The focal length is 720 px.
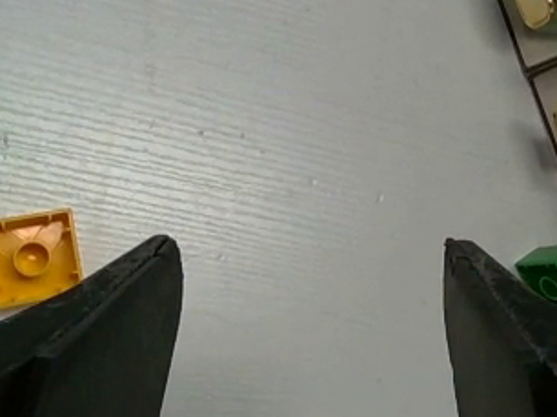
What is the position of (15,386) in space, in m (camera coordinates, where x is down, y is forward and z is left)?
(0.019, 0.079, 0.028)

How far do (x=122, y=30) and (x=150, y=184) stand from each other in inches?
2.67

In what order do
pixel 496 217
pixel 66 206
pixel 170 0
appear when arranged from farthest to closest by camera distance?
1. pixel 496 217
2. pixel 170 0
3. pixel 66 206

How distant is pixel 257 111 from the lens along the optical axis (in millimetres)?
326

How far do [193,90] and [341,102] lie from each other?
0.235 feet

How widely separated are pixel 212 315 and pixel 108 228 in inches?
2.23

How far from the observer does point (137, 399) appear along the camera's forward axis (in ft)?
0.398

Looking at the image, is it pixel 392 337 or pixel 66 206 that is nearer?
pixel 66 206

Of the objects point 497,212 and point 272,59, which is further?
point 497,212

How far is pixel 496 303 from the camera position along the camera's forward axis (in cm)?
10.3

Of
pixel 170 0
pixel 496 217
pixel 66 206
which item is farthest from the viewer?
pixel 496 217

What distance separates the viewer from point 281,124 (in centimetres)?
32.9

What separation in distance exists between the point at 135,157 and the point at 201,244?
0.046 metres

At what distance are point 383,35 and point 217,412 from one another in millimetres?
194

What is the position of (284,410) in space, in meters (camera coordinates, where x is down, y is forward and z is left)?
(0.087, 0.315, -0.003)

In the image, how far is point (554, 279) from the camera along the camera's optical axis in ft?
1.135

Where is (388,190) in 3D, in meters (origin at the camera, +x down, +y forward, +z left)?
(-0.009, 0.345, -0.054)

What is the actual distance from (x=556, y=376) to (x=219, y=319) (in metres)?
0.242

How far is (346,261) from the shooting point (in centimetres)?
33.3

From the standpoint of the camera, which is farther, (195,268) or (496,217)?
(496,217)

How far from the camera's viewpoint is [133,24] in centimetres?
31.1

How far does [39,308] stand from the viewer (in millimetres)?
106

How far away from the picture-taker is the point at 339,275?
331 millimetres
